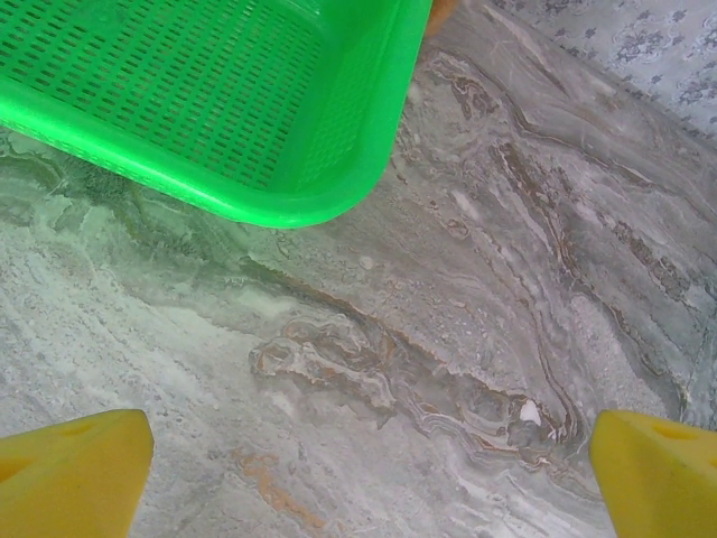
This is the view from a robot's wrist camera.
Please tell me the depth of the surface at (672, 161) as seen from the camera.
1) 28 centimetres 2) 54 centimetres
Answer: 2
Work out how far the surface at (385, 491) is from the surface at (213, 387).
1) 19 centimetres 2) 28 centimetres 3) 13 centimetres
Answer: 3
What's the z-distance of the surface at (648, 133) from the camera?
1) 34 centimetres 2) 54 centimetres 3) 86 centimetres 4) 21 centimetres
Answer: 2
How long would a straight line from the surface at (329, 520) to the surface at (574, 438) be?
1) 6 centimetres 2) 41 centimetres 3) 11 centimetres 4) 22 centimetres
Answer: 4
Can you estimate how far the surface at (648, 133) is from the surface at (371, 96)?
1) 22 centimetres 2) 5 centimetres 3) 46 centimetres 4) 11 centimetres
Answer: 3
